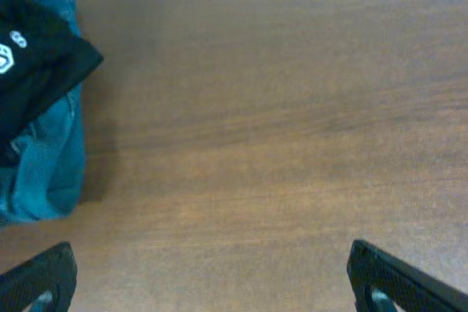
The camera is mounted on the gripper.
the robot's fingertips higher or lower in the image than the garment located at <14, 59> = lower
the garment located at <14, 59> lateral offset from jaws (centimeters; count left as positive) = 16.4
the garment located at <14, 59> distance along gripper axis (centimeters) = 17.0
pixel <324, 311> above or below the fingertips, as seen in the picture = below
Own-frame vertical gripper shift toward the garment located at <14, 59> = up
